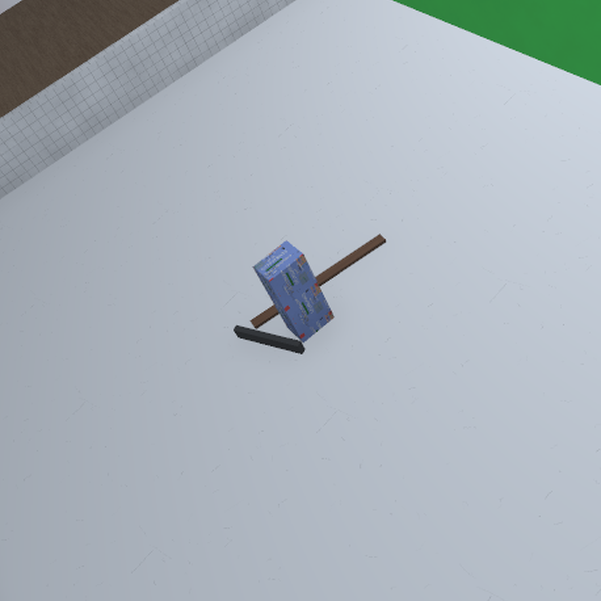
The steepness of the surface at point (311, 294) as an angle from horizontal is 90 degrees.
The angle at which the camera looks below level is 47 degrees.
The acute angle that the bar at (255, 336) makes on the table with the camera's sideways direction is 28 degrees.
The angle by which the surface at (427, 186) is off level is 0 degrees.
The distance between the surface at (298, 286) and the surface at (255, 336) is 11 centimeters.
